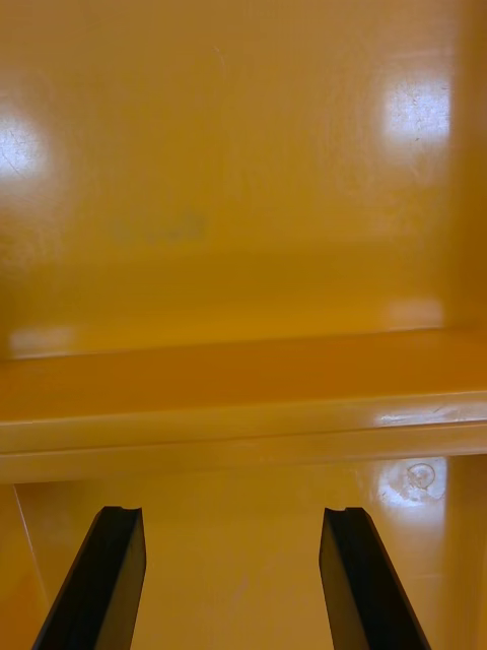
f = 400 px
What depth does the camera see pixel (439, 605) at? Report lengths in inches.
I'd estimate 11.0 in.
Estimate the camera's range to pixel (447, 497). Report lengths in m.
The camera is 0.254 m from pixel (447, 497).
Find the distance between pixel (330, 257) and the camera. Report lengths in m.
Looks like 0.210 m.
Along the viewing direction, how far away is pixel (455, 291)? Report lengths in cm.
Close to 21.5 cm.
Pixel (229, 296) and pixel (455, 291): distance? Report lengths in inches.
It comes to 4.8 in.
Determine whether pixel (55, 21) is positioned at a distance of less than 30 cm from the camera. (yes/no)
Yes
